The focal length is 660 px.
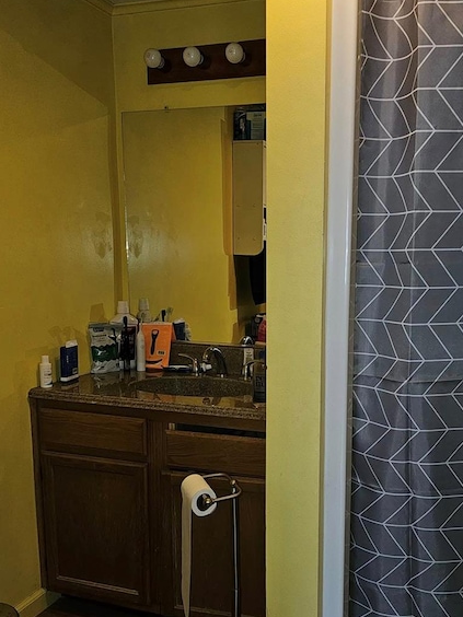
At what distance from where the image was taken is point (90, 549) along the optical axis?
237 cm

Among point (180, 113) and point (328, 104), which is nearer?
point (328, 104)

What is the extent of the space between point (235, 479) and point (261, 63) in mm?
1541

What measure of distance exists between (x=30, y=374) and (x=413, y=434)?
4.69 feet

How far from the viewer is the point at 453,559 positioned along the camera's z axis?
1632 millimetres

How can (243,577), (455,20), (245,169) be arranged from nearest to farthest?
(455,20) → (243,577) → (245,169)

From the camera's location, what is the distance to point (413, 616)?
1.68 meters

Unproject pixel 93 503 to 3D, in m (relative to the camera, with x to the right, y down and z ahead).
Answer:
(-0.49, 0.69, 2.34)

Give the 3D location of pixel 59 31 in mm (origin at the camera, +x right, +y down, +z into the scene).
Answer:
(-618, -999, 2545)

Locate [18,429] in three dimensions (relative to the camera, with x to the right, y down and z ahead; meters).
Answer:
(-0.75, 0.43, 2.37)

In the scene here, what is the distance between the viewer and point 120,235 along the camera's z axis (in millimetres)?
2905

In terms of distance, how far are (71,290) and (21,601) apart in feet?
3.82

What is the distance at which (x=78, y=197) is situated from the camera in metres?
2.66

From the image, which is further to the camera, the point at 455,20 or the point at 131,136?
the point at 131,136

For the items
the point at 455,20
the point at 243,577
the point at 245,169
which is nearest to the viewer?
the point at 455,20

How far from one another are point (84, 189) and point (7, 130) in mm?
439

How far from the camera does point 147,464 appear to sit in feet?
7.38

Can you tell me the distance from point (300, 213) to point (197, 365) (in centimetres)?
121

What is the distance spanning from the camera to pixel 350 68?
5.25 feet

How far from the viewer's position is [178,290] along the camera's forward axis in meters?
2.80

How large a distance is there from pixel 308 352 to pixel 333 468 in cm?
31

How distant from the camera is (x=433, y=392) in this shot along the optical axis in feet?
5.26

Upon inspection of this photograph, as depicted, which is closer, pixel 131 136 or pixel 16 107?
pixel 16 107
